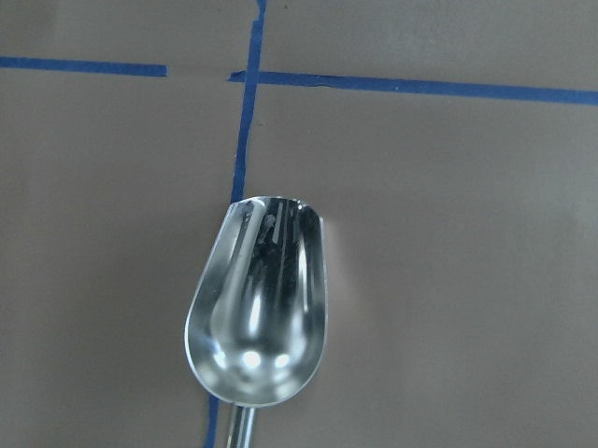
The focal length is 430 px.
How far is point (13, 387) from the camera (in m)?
0.36
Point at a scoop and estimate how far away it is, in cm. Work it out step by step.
Position in the image: (263, 252)
Edges: (256, 197), (256, 407)
Apparent span = 407 - 197 = 210 px
Real span: about 15.1 cm
Depth = focal length * real span / apparent span = 430 * 15.1 / 210 = 30.9 cm
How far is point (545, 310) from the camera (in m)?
0.31
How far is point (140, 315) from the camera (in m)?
0.35
